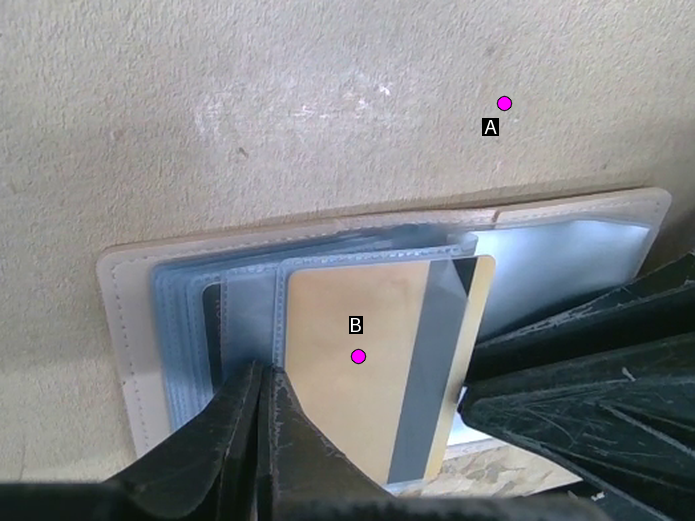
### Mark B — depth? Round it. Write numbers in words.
Sixteen centimetres.

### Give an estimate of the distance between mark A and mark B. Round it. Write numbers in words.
Seven centimetres.

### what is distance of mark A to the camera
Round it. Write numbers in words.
Fourteen centimetres.

